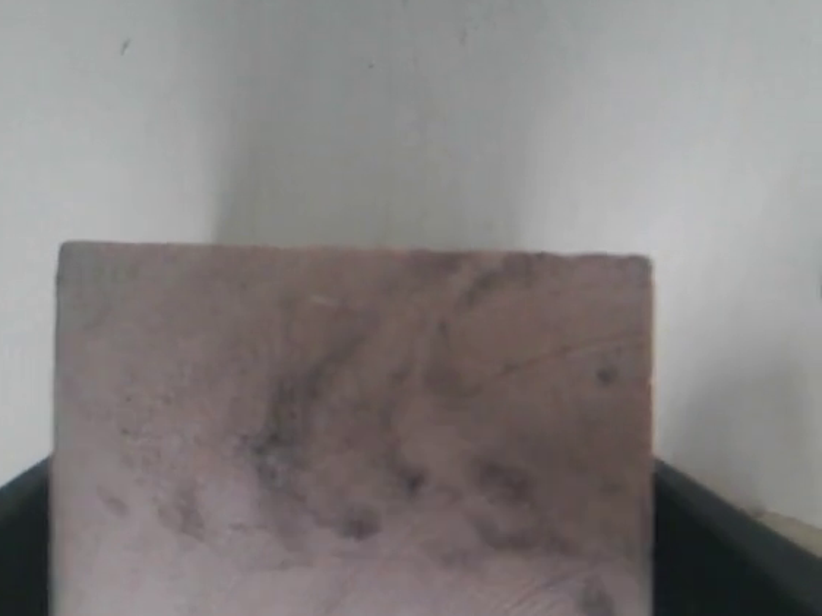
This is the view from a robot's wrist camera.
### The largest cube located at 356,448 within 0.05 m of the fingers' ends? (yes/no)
yes

